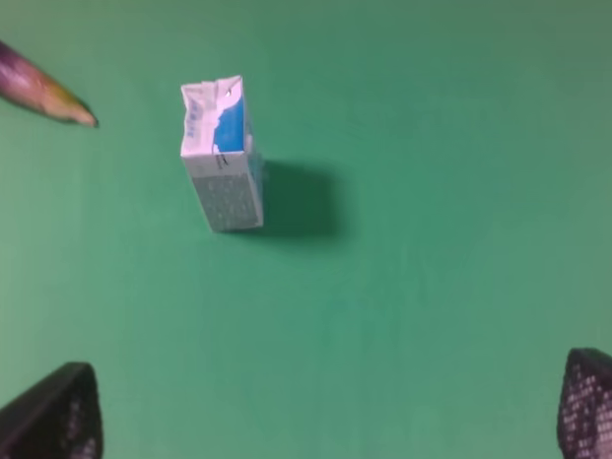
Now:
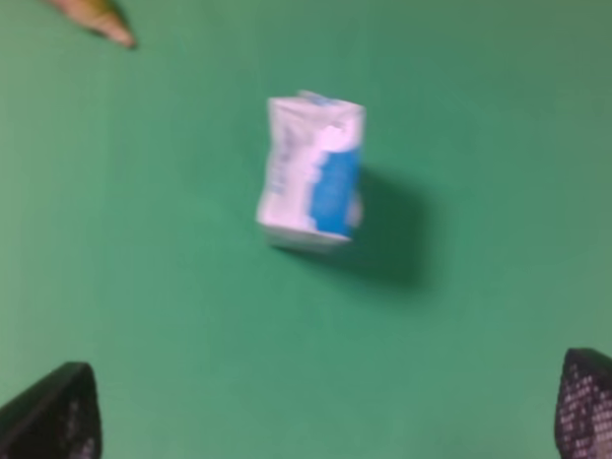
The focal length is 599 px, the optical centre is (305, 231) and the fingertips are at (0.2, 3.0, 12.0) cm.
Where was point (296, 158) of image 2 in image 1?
[201, 117]
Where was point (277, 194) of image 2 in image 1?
[189, 137]
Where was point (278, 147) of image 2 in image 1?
[188, 111]
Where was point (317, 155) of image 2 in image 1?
[217, 113]
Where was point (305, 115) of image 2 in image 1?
[203, 90]
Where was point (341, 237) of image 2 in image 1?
[241, 153]
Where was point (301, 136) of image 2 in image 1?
[203, 104]
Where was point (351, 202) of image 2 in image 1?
[246, 133]
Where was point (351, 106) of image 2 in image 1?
[235, 78]
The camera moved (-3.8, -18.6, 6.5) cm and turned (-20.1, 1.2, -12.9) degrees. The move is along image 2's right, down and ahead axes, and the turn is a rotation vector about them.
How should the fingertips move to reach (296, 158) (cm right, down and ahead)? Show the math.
Match in image 1: (201, 117)
Lens distortion: small
Corrected for the turn = (201, 117) rotated by (20.1, -1.2, 12.9) degrees = (230, -153)
Parallax in y = -153 − 158 = -311 px
Pixels from centre = -153 − 231 = -384 px
Depth = (focal length × move down − pixels from centre × move ahead) ÷ parallax = (599 × (-18.6) − (-384) × 6.5) ÷ (-311) = (-11141.4 − (-2496)) ÷ (-311) = -8645.4 ÷ (-311) = 27.8 cm
Right of the camera = (x − centre x) × depth ÷ focal length = (296 − 305) × 27.8 ÷ 599 = -0.4 cm
Down from the camera = (y − centre y) × depth ÷ focal length = (158 − 231) × 27.8 ÷ 599 = -3.4 cm
From the fingertips = (right, down, depth) − fingertips = (-0.4, -3.4, 27.8) − (0.2, 3.0, 12.0) = (-0.6, -6.4, 15.8) cm
Would the fingertips close on that exact spot? no
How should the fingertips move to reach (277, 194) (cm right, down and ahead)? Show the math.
Match in image 1: (189, 137)
Lens distortion: small
Corrected for the turn = (189, 137) rotated by (20.1, -1.2, 12.9) degrees = (212, -131)
Parallax in y = -131 − 194 = -325 px
Pixels from centre = -131 − 231 = -362 px
Depth = (focal length × move down − pixels from centre × move ahead) ÷ parallax = (599 × (-18.6) − (-362) × 6.5) ÷ (-325) = (-11141.4 − (-2353)) ÷ (-325) = -8788.4 ÷ (-325) = 27.0 cm
Right of the camera = (x − centre x) × depth ÷ focal length = (277 − 305) × 27.0 ÷ 599 = -1.3 cm
Down from the camera = (y − centre y) × depth ÷ focal length = (194 − 231) × 27.0 ÷ 599 = -1.7 cm
From the fingertips = (right, down, depth) − fingertips = (-1.3, -1.7, 27.0) − (0.2, 3.0, 12.0) = (-1.5, -4.7, 15.0) cm
Would the fingertips close on that exact spot? no
